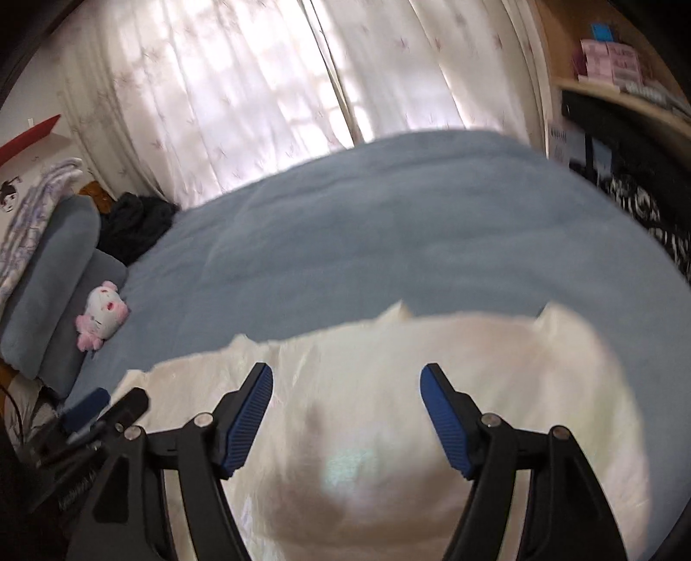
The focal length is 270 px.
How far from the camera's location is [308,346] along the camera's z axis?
0.902 feet

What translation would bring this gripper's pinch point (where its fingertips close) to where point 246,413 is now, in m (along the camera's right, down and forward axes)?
(-0.036, 0.004, -0.048)

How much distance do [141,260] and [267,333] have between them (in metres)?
0.86

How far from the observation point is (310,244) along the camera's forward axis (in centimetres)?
48.6

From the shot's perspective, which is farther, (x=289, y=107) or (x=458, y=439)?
(x=289, y=107)

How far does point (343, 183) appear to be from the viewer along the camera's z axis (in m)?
0.65

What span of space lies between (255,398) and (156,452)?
0.04m

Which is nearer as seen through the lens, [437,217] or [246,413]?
[246,413]

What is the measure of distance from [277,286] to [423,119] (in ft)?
3.00

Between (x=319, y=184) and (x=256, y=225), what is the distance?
22.0cm

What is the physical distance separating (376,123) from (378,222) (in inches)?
28.24

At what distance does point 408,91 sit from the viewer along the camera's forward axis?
773mm

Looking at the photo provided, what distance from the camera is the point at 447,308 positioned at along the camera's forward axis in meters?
0.31

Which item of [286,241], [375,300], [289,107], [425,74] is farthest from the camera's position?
[289,107]

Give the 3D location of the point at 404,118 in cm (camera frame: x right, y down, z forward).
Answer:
(23.3, -71.0, 86.5)

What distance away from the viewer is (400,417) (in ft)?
0.64

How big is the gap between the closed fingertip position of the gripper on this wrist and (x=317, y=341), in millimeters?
152

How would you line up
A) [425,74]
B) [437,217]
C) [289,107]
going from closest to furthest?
[437,217]
[425,74]
[289,107]

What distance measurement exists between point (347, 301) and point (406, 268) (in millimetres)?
97

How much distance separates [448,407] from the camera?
0.08 metres

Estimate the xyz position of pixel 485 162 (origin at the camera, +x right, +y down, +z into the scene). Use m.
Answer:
(0.351, -0.341, 0.543)

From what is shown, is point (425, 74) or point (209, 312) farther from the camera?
point (425, 74)

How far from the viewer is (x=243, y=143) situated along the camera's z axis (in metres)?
0.94

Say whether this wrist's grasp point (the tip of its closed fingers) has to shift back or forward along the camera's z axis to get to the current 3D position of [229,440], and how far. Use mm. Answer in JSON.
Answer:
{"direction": "back", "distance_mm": 63}

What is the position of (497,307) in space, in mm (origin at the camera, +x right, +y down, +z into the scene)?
(180, 13, 281)

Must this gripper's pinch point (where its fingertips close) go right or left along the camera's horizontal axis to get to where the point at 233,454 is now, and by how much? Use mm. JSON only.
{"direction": "left", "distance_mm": 35}

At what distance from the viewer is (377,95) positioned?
80.8 cm
